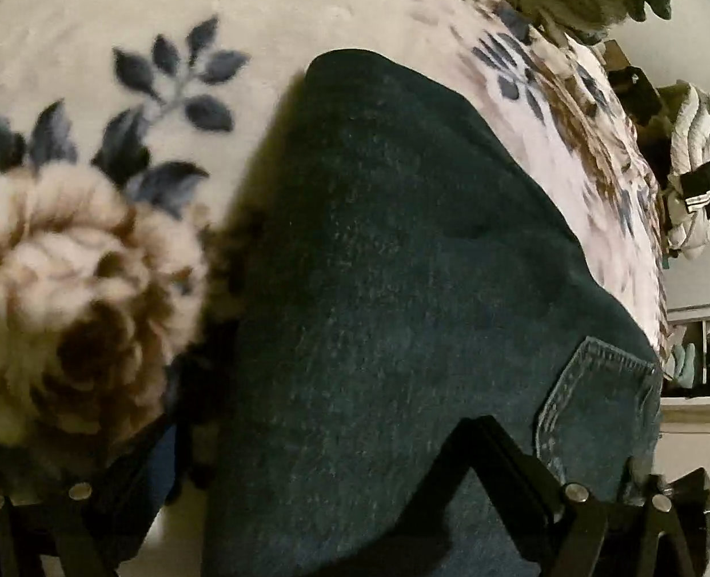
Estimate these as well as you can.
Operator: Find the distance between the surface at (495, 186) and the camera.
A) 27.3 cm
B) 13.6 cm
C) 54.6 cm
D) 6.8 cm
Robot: B)
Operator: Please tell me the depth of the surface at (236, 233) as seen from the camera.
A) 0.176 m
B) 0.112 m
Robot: B)
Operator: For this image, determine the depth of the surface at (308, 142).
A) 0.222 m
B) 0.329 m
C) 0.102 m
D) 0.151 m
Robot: C)
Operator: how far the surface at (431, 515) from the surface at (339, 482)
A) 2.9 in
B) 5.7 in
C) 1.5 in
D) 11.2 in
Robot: C)
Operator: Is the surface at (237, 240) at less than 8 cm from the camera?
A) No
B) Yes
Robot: A)
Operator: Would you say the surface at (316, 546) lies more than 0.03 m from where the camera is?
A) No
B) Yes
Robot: B)
